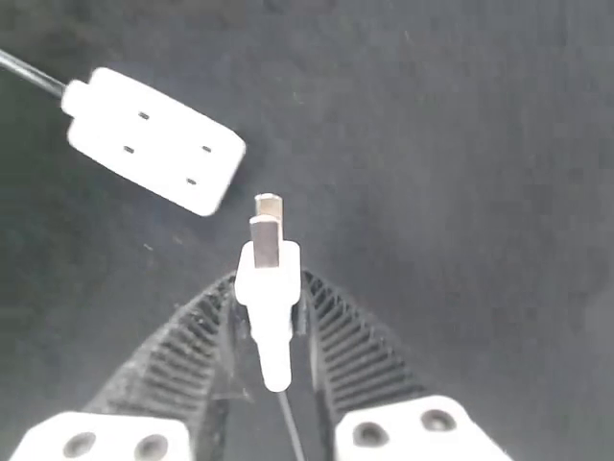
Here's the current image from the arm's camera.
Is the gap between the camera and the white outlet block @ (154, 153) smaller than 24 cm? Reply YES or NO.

YES

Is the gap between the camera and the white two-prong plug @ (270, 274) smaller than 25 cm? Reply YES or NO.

YES

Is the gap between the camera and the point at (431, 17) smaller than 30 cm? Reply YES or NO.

YES

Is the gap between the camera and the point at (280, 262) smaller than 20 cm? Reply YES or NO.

YES

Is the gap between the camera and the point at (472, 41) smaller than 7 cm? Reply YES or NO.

NO

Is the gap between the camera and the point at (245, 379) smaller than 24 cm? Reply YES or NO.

YES

